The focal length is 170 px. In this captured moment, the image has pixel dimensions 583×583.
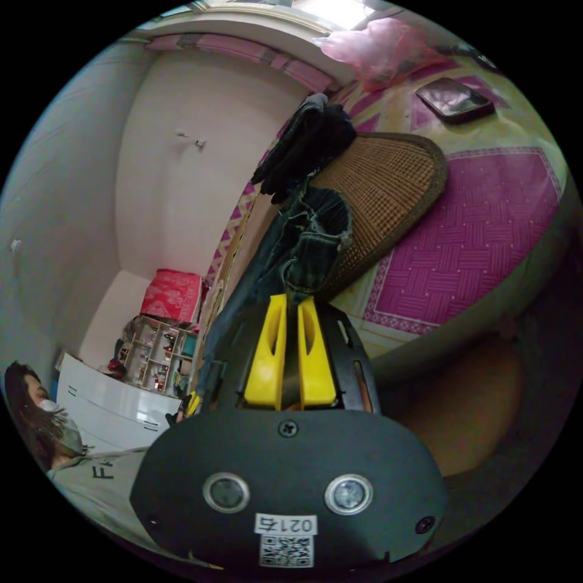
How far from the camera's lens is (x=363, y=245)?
17.6cm

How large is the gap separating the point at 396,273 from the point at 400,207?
7.0 centimetres

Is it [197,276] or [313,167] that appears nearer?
[313,167]

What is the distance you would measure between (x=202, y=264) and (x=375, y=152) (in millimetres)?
2812

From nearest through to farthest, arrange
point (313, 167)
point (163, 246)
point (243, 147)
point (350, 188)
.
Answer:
point (350, 188), point (313, 167), point (243, 147), point (163, 246)

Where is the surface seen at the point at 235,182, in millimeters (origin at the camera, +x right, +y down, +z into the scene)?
(-636, -1266, 1649)

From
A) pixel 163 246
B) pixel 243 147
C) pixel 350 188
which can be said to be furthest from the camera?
pixel 163 246

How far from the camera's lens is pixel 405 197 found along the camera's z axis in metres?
0.136

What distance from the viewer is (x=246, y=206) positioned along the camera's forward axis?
185.2cm

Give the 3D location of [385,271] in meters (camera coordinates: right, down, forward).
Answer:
(0.088, -0.022, 0.148)

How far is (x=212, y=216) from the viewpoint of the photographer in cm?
194.0

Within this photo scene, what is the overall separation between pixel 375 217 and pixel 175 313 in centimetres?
287.6

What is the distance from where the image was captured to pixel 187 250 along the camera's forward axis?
2283mm

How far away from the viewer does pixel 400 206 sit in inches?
5.56

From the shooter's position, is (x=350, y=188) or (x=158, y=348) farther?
(x=158, y=348)

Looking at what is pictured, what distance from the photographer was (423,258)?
117mm

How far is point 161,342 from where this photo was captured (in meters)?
2.249

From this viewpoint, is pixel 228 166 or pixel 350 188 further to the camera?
pixel 228 166

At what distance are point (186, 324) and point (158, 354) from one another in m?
0.689

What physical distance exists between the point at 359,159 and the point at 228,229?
2.194 m

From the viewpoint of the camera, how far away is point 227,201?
1813 mm

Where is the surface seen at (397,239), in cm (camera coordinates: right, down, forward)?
(10.0, -5.2, 14.1)

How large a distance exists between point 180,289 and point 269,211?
2495mm
